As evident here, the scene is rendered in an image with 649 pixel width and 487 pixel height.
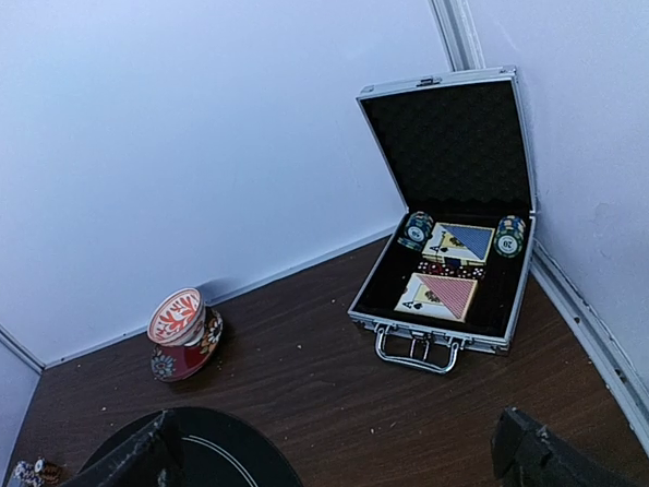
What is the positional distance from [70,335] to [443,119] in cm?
90.6

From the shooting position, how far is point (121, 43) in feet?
1.356

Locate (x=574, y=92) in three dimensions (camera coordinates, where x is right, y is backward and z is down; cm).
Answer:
(22.8, -26.6, -13.9)

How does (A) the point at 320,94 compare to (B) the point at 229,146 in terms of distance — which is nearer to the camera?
(A) the point at 320,94

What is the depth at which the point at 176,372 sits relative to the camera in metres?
0.550

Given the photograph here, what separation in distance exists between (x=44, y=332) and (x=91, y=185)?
485 mm

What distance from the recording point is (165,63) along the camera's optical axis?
0.442 meters

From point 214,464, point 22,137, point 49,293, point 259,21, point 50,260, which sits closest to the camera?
point 214,464

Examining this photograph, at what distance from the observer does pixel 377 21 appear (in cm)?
43.6

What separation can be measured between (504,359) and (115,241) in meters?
0.639

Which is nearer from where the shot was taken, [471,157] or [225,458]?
[225,458]

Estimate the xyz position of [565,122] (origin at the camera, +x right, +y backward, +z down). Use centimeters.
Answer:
(24.3, -30.5, -12.2)

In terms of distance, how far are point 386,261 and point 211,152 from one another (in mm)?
305

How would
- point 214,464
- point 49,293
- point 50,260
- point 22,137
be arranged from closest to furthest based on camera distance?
point 214,464, point 22,137, point 50,260, point 49,293

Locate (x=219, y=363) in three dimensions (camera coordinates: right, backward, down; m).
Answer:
(-0.163, -0.540, 0.185)

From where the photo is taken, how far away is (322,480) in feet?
1.116

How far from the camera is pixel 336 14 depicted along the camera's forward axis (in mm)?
427

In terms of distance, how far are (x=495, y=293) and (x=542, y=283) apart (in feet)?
0.235

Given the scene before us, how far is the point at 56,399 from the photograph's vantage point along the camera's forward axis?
63.9cm

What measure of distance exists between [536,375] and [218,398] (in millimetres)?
413

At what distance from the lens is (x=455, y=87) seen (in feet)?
1.239

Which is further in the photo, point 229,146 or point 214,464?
point 229,146

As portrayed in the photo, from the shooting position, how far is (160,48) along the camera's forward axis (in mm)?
428
